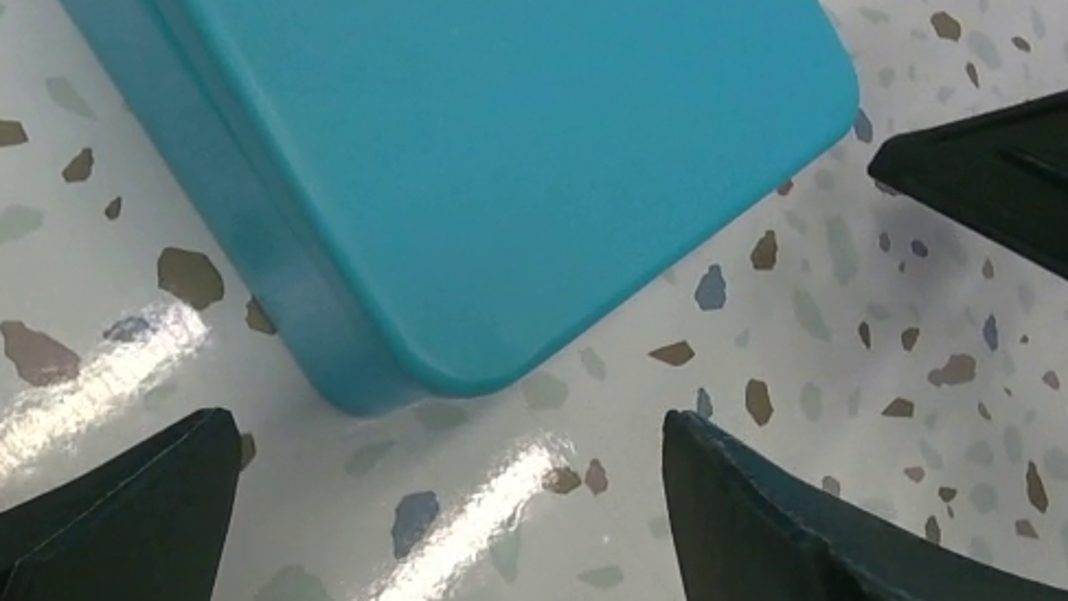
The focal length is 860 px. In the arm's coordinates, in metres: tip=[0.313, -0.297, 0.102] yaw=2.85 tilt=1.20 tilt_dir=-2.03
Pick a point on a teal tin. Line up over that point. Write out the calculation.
Teal tin: at (463, 31)
Going straight down, the gripper lands at: (324, 481)
Offset right in the image ~ 0.010 m
Offset up in the image ~ 0.097 m
Image right, in the arm's axes = (cos(yaw), sin(yaw)) = (cos(2.85), sin(2.85)) = (-0.958, 0.287)
Image up, in the arm's axes = (-sin(yaw), cos(yaw)) = (-0.287, -0.958)
Move = offset right * image right + offset up * image up = 0.010 * (-0.958, 0.287) + 0.097 * (-0.287, -0.958) = (-0.037, -0.090) m
Target = tip + move = (0.313, -0.297) + (-0.037, -0.090) = (0.276, -0.387) m
Distance to move = sqrt((-0.037)**2 + (-0.090)**2) = 0.097 m
Already lined up (within 0.02 m)? 0.097 >= 0.02, so no
